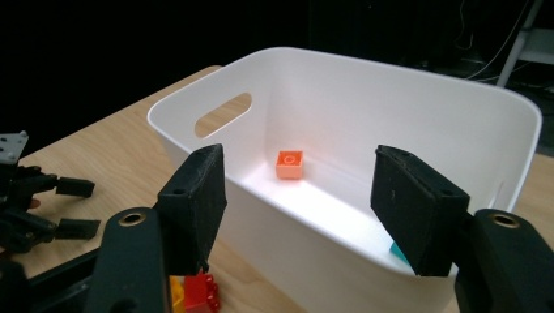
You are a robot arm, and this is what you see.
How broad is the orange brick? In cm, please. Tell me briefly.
3.2cm, roughly.
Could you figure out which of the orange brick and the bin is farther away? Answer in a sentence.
The orange brick is further.
